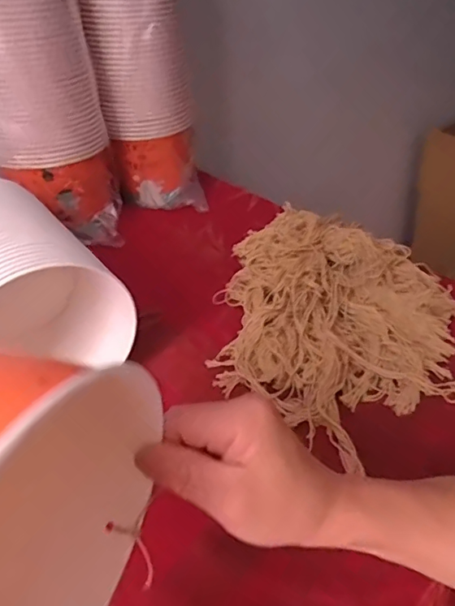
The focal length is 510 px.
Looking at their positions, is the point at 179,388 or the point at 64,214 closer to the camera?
the point at 179,388

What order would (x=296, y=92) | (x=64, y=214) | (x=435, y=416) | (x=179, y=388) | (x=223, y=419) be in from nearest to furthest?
(x=223, y=419)
(x=435, y=416)
(x=179, y=388)
(x=64, y=214)
(x=296, y=92)

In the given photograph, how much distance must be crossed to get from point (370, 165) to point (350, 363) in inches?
46.43

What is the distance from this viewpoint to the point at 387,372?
0.524 meters

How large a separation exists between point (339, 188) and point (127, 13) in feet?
3.628

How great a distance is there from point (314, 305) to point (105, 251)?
37.4cm

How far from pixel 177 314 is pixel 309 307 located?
190mm

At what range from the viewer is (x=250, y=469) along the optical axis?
0.894 ft

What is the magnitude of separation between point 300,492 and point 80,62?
654mm

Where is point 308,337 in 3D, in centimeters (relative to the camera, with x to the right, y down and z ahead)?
(9.0, 3.8, 55.7)

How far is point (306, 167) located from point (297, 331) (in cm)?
119.1

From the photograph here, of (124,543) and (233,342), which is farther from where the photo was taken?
(233,342)

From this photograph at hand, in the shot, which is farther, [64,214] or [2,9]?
[64,214]

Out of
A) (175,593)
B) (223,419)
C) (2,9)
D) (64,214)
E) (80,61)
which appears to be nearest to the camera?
(223,419)

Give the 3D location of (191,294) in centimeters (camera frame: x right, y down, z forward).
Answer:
(-4.7, -1.3, 70.7)

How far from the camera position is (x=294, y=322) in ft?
1.877

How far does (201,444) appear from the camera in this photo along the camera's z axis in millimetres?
285

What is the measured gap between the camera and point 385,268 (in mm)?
619

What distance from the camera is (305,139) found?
1.537 meters

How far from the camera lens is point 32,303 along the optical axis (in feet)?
2.064

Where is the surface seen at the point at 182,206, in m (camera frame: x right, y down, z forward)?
(-0.074, -0.166, 0.875)

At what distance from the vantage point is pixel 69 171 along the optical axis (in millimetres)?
757

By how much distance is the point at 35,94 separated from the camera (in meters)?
0.693
